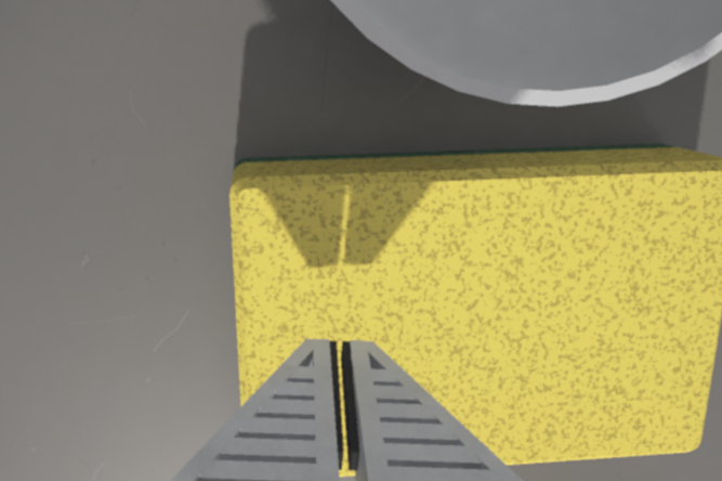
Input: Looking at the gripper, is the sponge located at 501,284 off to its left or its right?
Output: right
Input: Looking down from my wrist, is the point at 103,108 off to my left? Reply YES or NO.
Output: YES
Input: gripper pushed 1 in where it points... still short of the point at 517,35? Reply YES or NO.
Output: YES
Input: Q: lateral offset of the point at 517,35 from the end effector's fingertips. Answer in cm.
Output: 4.0 cm to the right
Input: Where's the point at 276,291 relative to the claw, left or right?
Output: left
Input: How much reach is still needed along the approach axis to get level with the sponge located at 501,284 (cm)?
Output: about 1.8 cm
